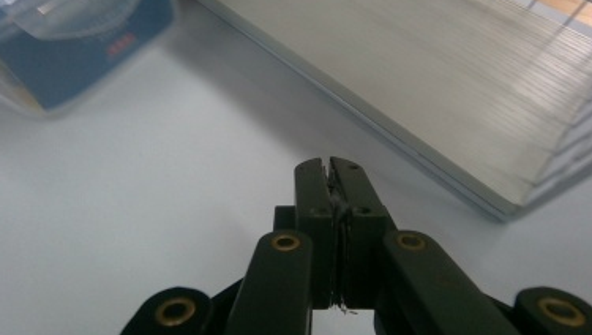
Estimate depth: pixel (564, 139). Give it in centimeters.
It's roughly 18.9 cm from the lens.
Which is nearer in depth, pixel (346, 73) or pixel (3, 277)?
The closer one is pixel (3, 277).
Roughly how far is pixel (59, 274) from pixel (3, 277) in the actual scene in centimeters?
Approximately 2.2 cm.
Depth difference? pixel (341, 32) vs. pixel (164, 160). Give it in centimeters.
3.8 cm.
How much distance separates the camera from pixel (7, 87) in centimeters?
Around 17.1 cm.
Let me know the depth of pixel (59, 274). Give it in centimeters.
It's 14.9 cm away.
Report the point-to-point distance between pixel (564, 139) and pixel (346, 73). Give it in centimeters.
Around 12.6 cm, point to point.
